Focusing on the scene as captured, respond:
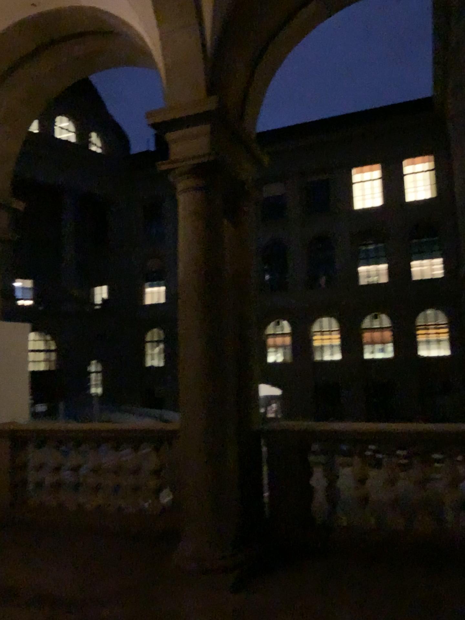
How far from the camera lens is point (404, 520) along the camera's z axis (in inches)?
156

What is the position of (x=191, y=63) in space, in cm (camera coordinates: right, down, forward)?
(-31, -187, 402)

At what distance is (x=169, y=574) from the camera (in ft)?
12.2

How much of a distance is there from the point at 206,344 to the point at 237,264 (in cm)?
94

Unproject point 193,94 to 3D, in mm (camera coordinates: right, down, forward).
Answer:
(-296, -1635, 4059)

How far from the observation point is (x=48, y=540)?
15.2ft

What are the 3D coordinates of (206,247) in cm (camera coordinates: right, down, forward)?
(-20, -43, 398)

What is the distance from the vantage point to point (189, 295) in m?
3.90

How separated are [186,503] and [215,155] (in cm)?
272

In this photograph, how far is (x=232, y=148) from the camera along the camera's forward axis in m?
4.39

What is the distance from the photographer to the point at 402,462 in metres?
4.02

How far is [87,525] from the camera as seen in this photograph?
16.4ft

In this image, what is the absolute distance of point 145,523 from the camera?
16.3 ft

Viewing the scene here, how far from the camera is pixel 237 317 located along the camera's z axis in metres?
4.44

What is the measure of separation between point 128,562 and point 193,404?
4.59ft
